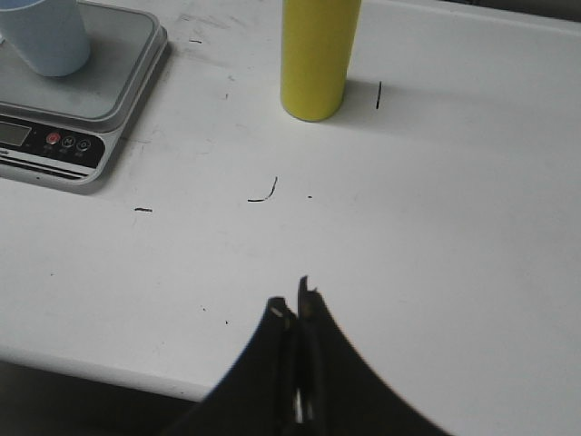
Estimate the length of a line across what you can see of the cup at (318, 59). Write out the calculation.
Physical span ≈ 5.8 cm
Opposite edges: (282, 58), (349, 60)
Apparent span = √((349 − 282)² + (60 − 58)²) = 67 px
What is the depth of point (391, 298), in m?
0.368
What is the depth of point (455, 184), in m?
0.424
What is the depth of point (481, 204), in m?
0.414
